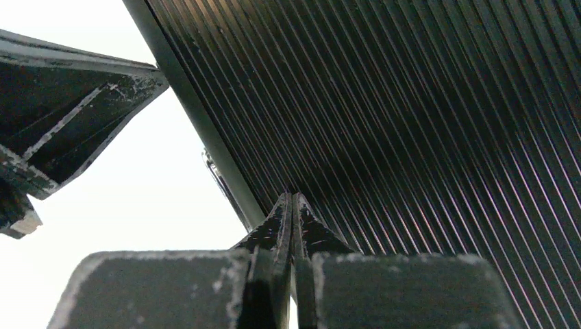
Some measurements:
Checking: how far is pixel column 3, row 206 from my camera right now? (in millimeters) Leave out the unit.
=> 118
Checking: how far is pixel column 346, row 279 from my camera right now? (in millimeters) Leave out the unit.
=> 32
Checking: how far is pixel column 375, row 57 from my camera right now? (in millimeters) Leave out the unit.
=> 148
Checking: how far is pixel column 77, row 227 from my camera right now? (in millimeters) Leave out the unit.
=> 269
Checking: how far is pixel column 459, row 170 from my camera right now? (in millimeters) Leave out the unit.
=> 153
